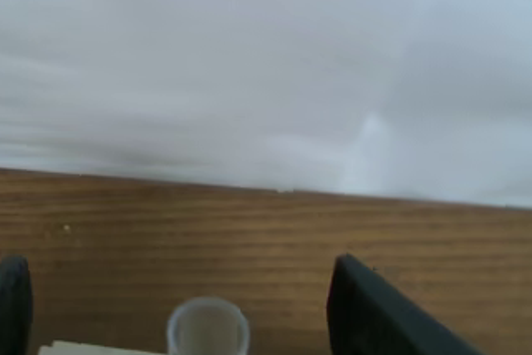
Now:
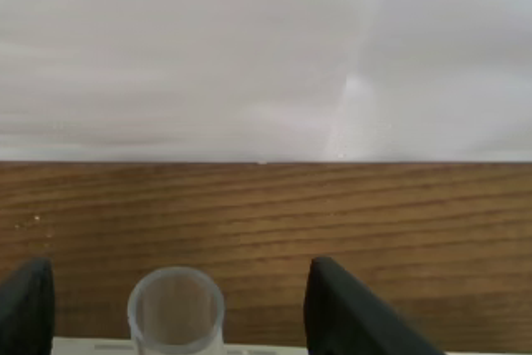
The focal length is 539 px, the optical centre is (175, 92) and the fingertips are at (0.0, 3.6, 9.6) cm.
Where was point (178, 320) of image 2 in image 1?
[210, 343]
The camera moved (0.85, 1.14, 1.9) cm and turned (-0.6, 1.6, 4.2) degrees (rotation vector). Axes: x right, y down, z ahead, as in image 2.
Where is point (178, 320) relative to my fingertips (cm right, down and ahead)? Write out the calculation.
In image 1: (210, 343)
Lens distortion: small
Without the rotation = (210, 343) rotated by (0.6, -1.6, -4.2) degrees = (213, 333)
Parallax in x = 213 − 178 = 35 px
Pixels from centre = 213 − 175 = 38 px
Depth = (focal length × move right − pixels from centre × move ahead) ÷ parallax = (539 × 0.85 − 38 × 1.9) ÷ 35 = (458.15 − 72.2) ÷ 35 = 385.95 ÷ 35 = 11.0 cm
Right of the camera = (x − centre x) × depth ÷ focal length = (178 − 175) × 11.0 ÷ 539 = 0.1 cm
Down from the camera = (y − centre y) × depth ÷ focal length = (320 − 92) × 11.0 ÷ 539 = 4.7 cm
Offset = (right, down, depth) − fingertips = (0.1, 4.7, 11.0) − (0.0, 3.6, 9.6) = (0.1, 1.1, 1.4) cm
If I closed now, would that point be between the fingertips? maybe
